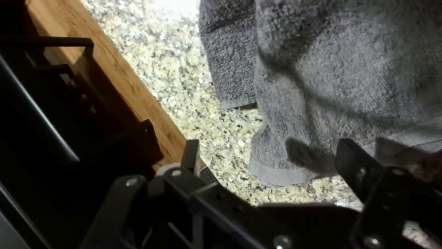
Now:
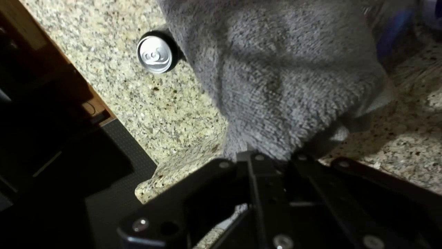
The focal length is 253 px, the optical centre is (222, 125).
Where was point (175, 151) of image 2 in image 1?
hidden
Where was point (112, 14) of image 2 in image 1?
out of view
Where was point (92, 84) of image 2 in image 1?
[159, 98]
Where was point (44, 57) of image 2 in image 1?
[119, 119]
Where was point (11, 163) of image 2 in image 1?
[71, 235]
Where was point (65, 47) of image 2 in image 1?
[123, 43]
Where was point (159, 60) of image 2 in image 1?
out of view
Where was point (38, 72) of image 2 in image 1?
[113, 134]
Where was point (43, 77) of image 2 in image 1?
[115, 135]
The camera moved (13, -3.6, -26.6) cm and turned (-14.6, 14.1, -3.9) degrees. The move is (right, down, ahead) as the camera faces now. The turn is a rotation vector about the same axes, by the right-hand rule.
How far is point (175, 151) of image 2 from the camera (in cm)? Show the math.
In image 1: hidden, so can't triangulate
Estimated depth ≈ 62.0 cm
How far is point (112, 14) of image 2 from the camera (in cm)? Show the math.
In image 1: out of view, so can't triangulate
Estimated depth ≈ 47.4 cm
